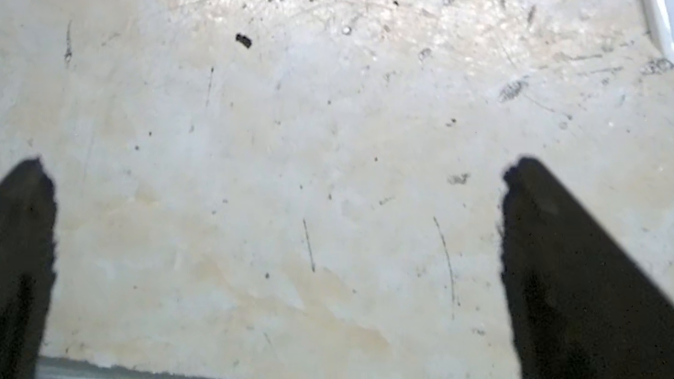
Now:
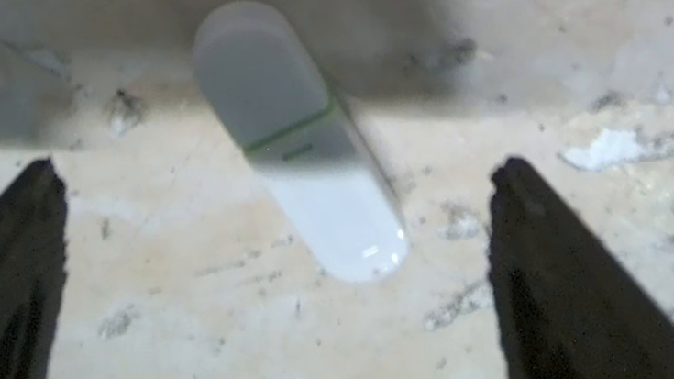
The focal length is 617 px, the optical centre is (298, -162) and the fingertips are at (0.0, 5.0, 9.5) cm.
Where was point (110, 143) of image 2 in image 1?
out of view
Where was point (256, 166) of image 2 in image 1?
out of view
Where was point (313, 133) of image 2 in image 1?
out of view
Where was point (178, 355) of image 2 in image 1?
[540, 123]
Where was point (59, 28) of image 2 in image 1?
out of view
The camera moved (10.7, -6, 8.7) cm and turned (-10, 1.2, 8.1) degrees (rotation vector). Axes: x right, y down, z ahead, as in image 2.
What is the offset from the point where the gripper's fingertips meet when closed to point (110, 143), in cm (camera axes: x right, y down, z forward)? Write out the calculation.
In image 1: out of view, so can't triangulate
Depth by eye ~ 10.4 cm
Right of the camera ~ -3.2 cm
Down from the camera ~ 4.8 cm
From the fingertips = (right, down, depth) - fingertips = (-3.2, 4.8, 10.4) - (0.0, 5.0, 9.5) = (-3.2, -0.2, 0.9) cm
Between the fingers? maybe
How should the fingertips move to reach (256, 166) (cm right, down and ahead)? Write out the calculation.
In image 1: out of view, so can't triangulate
Depth by eye ~ 9.8 cm
Right of the camera ~ -0.7 cm
Down from the camera ~ 4.9 cm
From the fingertips = (right, down, depth) - fingertips = (-0.7, 4.9, 9.8) - (0.0, 5.0, 9.5) = (-0.7, -0.1, 0.3) cm
Between the fingers? yes
